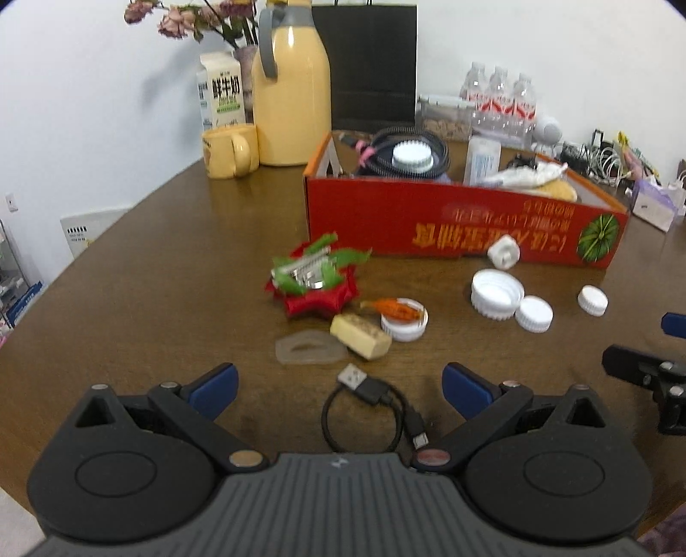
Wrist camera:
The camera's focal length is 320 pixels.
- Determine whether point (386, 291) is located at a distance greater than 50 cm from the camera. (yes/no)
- No.
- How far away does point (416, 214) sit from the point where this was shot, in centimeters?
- 24 cm or so.
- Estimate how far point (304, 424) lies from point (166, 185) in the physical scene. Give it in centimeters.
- Around 49 cm.
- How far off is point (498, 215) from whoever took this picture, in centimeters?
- About 24 cm.
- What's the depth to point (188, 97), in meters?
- Looks like 0.64 m.
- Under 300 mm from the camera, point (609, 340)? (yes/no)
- Yes.
